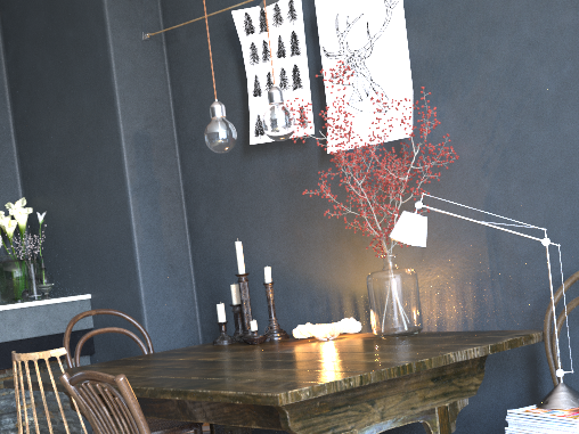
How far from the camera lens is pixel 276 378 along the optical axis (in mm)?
2735

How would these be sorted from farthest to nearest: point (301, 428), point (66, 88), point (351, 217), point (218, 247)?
point (66, 88)
point (218, 247)
point (351, 217)
point (301, 428)

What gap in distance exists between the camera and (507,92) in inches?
133

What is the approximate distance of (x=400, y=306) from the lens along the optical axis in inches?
135

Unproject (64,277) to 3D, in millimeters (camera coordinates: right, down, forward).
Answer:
(-1165, 316, 5294)

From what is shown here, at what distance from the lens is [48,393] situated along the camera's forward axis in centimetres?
530

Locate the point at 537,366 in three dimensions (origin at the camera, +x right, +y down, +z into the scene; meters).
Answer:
(0.84, 0.50, 3.36)

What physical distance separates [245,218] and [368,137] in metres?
0.99

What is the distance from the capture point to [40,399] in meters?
5.38

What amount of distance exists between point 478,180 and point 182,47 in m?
1.88

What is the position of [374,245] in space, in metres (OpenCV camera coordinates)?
(0.33, 0.11, 3.93)

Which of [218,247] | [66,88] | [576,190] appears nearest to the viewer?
[576,190]

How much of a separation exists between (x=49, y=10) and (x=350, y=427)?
3.18 m

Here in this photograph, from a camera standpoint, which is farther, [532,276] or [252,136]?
[252,136]

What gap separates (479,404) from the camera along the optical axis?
357cm

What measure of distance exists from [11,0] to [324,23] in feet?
7.42

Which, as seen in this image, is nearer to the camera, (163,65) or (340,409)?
(340,409)

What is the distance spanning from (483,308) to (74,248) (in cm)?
243

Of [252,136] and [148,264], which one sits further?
[148,264]

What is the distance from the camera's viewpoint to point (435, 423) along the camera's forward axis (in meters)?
3.02

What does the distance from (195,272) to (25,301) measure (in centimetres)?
98

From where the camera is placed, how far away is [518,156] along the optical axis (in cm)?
337

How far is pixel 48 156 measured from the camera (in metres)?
5.32
